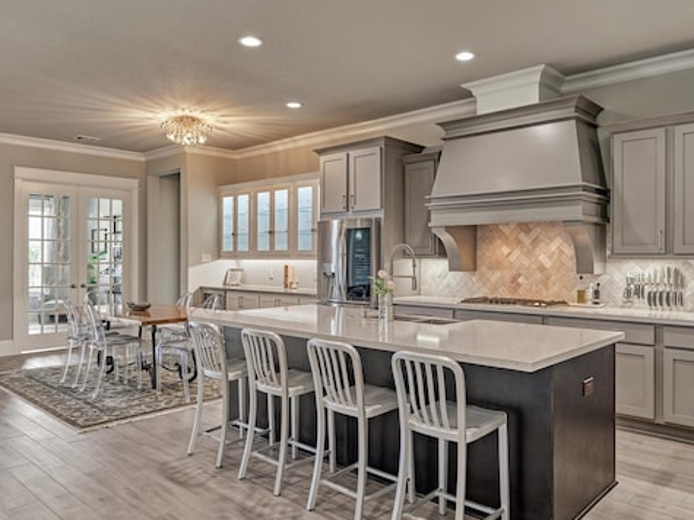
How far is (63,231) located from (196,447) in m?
5.43

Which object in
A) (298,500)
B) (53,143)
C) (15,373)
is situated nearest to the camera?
(298,500)

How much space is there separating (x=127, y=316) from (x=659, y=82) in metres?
5.33

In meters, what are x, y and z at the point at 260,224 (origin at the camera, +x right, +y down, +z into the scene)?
(-1.17, -0.49, 7.74)

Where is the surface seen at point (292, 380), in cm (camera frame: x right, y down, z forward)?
(-33, 75, 348)

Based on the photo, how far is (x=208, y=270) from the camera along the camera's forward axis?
8382 millimetres

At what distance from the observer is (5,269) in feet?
25.5

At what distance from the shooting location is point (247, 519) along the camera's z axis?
116 inches

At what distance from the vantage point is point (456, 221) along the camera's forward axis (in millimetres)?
5090

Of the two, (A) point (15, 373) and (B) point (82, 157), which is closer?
(A) point (15, 373)

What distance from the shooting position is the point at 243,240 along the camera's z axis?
8013 millimetres

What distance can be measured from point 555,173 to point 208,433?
3.40 meters

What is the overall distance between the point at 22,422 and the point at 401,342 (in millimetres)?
3599

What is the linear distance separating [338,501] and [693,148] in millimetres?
3529

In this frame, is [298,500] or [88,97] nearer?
[298,500]

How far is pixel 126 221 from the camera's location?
29.1 feet

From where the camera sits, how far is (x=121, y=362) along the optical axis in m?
7.13

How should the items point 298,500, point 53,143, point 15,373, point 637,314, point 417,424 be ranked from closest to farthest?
point 417,424, point 298,500, point 637,314, point 15,373, point 53,143

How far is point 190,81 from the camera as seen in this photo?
517 centimetres

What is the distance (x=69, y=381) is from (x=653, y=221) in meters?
5.88

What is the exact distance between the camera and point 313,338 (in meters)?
3.10

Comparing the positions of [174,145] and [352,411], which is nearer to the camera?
[352,411]

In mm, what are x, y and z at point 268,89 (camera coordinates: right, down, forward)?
(-751, -1642, 5408)
